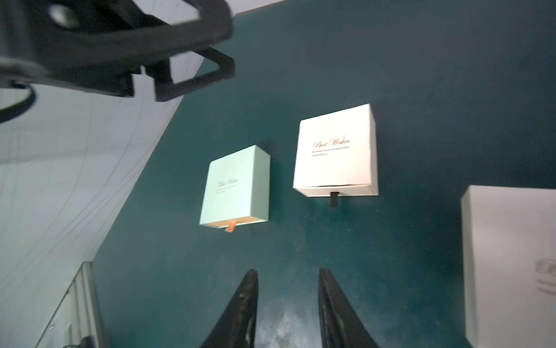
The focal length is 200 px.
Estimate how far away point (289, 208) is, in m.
0.25
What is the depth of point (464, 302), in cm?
14.4
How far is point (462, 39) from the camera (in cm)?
21.3
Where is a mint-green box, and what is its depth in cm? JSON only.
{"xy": [238, 178], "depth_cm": 26.4}
